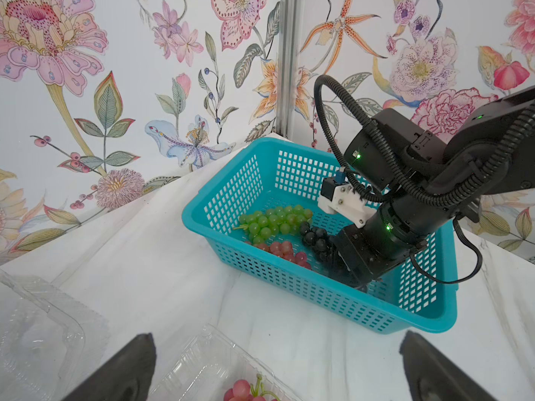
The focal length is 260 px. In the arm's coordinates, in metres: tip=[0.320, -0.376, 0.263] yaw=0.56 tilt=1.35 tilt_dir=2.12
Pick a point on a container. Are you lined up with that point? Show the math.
Container: pixel (213, 362)
Going straight down, the gripper lands: below the picture
Error right in the picture ~ -0.069 m
Error up in the picture ~ 0.086 m
Picture right, in the arm's axes = (cos(yaw), sin(yaw)) = (cos(0.56), sin(0.56)) = (0.847, 0.531)
Picture up, in the arm's axes = (-sin(yaw), cos(yaw)) = (-0.531, 0.847)
Move = error right * picture right + error up * picture up = -0.069 * (0.847, 0.531) + 0.086 * (-0.531, 0.847) = (-0.104, 0.036) m
Target = tip + move = (0.320, -0.376) + (-0.104, 0.036) = (0.216, -0.340) m
Length of the move = sqrt((-0.104)**2 + 0.036**2) = 0.110 m
Lined up (within 0.02 m)? 0.110 >= 0.02, so no
